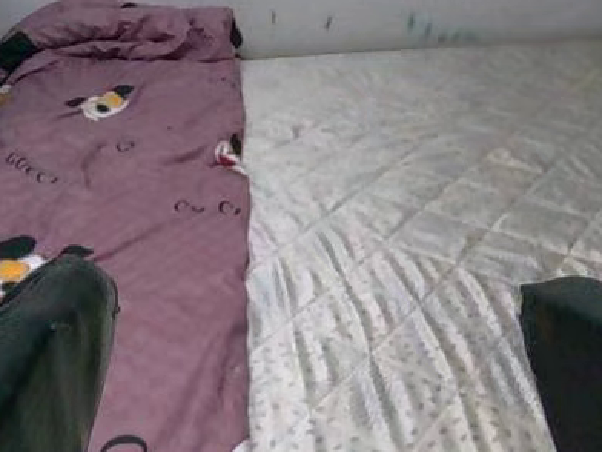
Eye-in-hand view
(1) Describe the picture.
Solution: A purple blanket with cartoon faces lies beside a white quilted cover against a pale wall, with two dark gripper fingers at the lower edges.
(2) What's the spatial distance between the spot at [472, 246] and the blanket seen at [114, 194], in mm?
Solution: Around 494 mm
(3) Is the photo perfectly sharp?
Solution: No, it looks a little soft and blurry.
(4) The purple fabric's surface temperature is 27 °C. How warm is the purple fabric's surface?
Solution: The purple fabric's surface is at 27 °C.
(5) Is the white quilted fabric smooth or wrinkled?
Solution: Wrinkled
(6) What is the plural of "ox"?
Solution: Oxen
